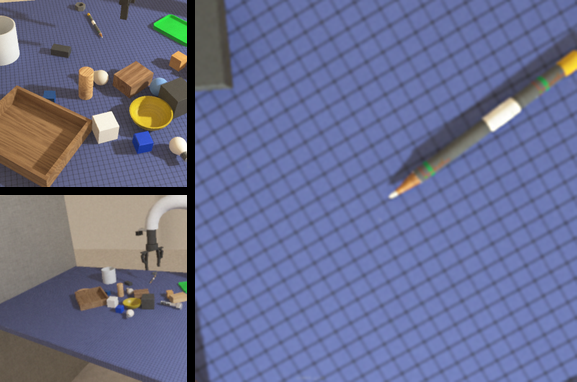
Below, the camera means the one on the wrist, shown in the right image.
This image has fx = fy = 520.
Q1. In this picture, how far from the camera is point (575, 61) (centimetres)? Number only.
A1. 26.1

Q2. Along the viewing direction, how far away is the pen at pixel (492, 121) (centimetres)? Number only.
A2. 26.1

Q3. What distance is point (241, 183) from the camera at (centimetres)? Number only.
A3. 26.3

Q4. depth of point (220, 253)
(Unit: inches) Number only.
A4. 10.5

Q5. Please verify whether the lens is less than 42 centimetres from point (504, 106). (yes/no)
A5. Yes

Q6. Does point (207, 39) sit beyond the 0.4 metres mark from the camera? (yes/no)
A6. No

